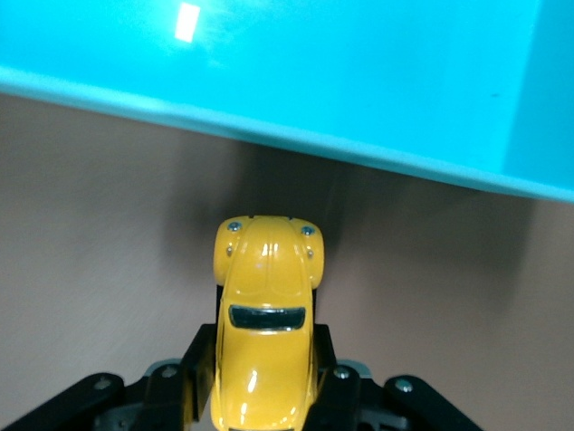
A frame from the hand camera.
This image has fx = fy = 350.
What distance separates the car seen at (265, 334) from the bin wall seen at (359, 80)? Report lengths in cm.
16.3
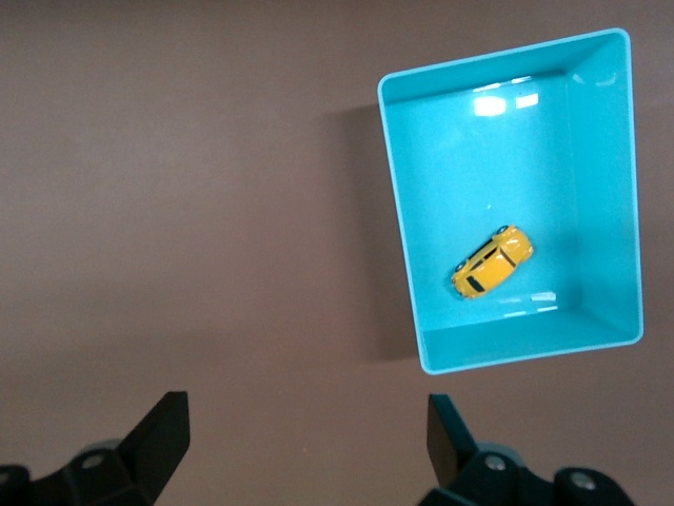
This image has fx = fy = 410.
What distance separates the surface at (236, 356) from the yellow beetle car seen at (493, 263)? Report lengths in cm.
36.7
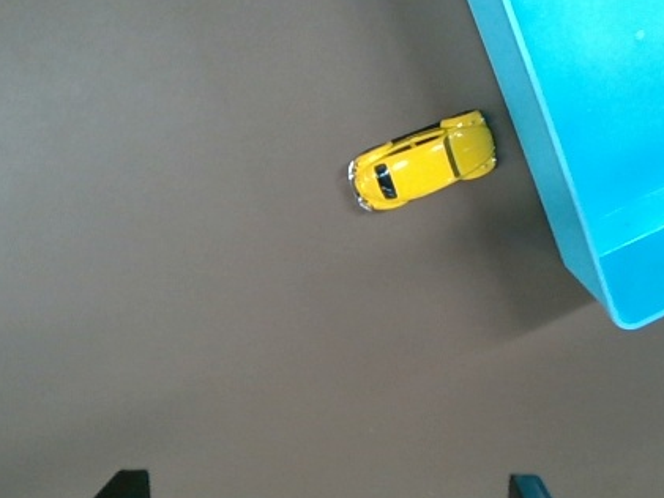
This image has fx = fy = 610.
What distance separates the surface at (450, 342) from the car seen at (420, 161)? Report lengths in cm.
16.3
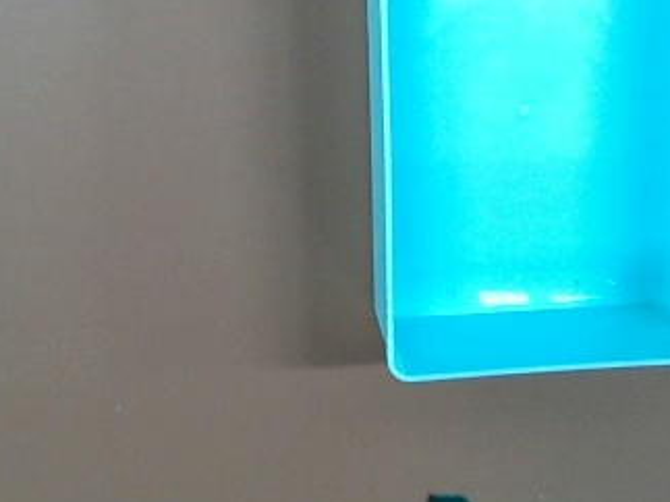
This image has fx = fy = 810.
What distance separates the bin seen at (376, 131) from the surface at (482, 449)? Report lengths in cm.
27.5
